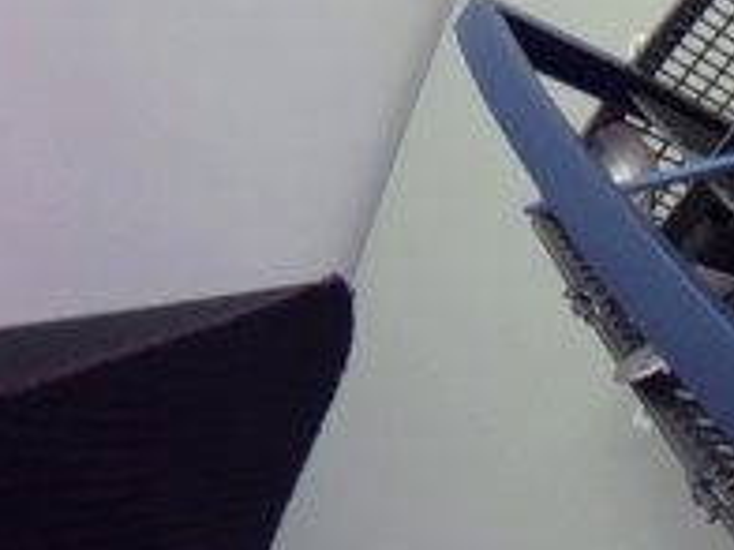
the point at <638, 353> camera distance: 29.3 centimeters
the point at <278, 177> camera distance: 73.7 centimeters
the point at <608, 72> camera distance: 32.6 centimeters
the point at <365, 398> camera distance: 70.7 centimeters
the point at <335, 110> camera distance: 73.9 centimeters
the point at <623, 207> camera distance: 18.9 centimeters
